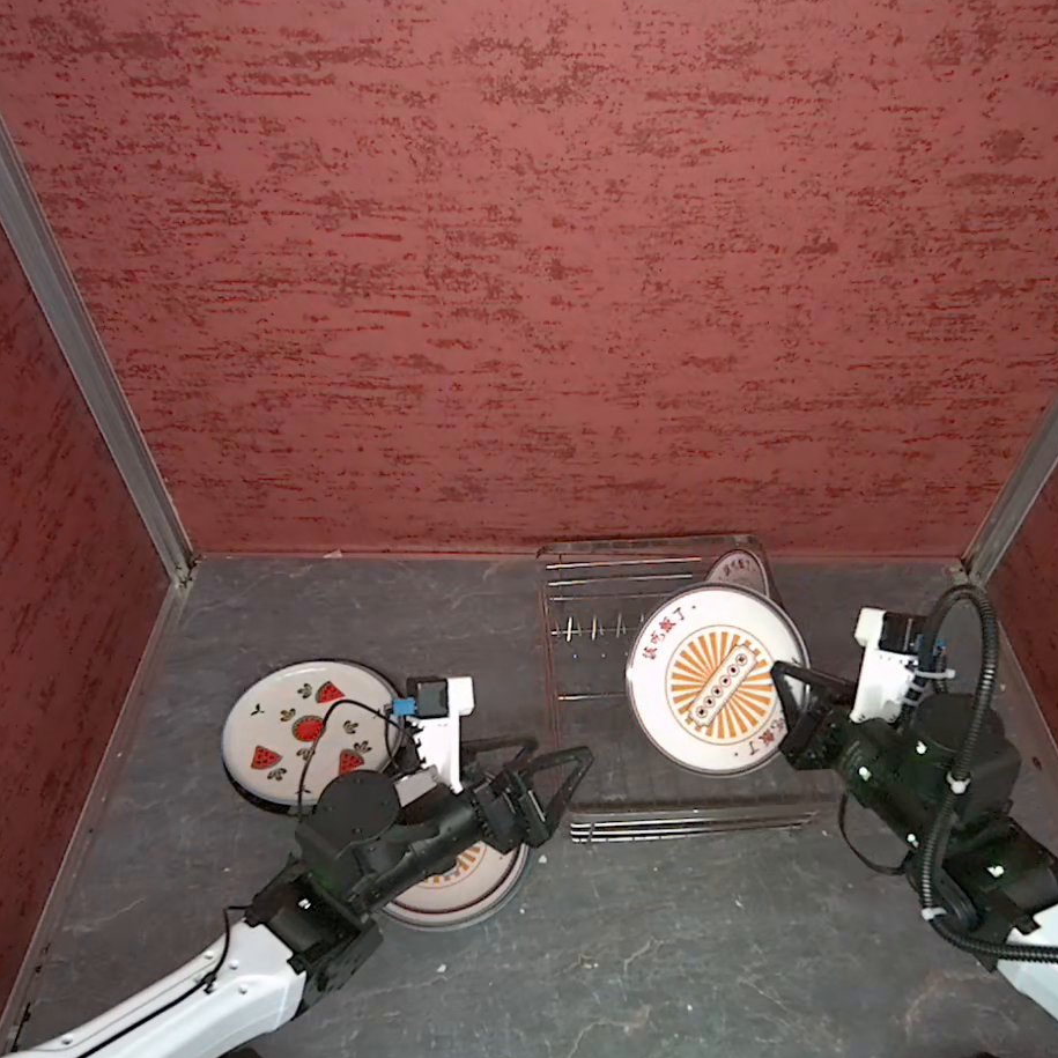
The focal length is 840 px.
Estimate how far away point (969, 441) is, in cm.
113.0
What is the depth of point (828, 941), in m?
0.89
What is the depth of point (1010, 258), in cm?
93.8
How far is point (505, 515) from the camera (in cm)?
122.1
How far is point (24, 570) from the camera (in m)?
0.91
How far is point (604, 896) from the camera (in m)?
0.92
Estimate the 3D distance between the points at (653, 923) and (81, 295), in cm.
96.3
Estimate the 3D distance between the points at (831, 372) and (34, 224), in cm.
91.5
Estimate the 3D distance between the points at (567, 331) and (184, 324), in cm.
45.4
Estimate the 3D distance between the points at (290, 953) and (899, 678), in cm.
49.3
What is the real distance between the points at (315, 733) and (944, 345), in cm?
89.5
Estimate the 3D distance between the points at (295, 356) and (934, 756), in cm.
84.3
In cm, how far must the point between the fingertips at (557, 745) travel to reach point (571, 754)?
5.4
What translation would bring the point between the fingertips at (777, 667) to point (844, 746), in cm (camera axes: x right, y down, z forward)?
2.7, 5.9, -9.5
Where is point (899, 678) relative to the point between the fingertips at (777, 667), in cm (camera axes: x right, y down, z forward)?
6.5, 0.4, -10.7
